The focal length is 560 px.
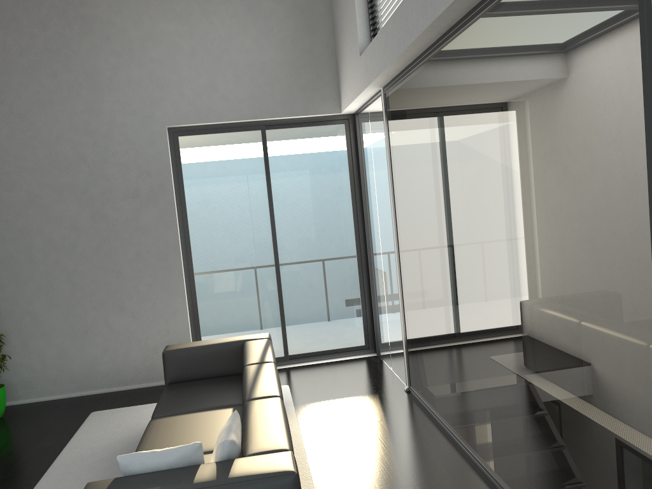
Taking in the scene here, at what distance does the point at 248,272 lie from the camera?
618 cm

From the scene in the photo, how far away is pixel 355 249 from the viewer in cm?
635

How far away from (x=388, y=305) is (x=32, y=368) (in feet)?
12.2

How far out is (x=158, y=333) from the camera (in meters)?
5.98

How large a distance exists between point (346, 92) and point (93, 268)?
10.4 feet

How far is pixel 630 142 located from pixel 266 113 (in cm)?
455

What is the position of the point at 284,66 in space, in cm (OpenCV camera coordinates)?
(-44, -189, 599)

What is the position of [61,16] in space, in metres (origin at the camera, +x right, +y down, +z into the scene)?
(-2.65, -2.28, 5.65)

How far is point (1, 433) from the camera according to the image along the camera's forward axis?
16.4 feet

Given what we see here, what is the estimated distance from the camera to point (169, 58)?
5.82m

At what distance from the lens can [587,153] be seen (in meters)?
2.12

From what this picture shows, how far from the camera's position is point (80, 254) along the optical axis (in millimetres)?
5817

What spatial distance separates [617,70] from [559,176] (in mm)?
513

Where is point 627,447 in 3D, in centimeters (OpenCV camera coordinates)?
(110, 74, 207)

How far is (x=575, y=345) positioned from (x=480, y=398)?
3.97 ft

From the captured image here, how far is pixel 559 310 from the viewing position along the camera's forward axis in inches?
95.6

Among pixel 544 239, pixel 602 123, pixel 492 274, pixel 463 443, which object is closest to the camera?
pixel 602 123

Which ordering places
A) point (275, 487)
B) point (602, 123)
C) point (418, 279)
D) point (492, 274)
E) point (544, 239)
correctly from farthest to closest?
point (418, 279)
point (492, 274)
point (544, 239)
point (275, 487)
point (602, 123)

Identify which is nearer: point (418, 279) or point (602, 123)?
point (602, 123)

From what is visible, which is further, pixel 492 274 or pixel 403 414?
pixel 403 414

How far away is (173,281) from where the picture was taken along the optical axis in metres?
5.97

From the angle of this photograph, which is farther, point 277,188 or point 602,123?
point 277,188

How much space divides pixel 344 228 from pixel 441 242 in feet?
8.42
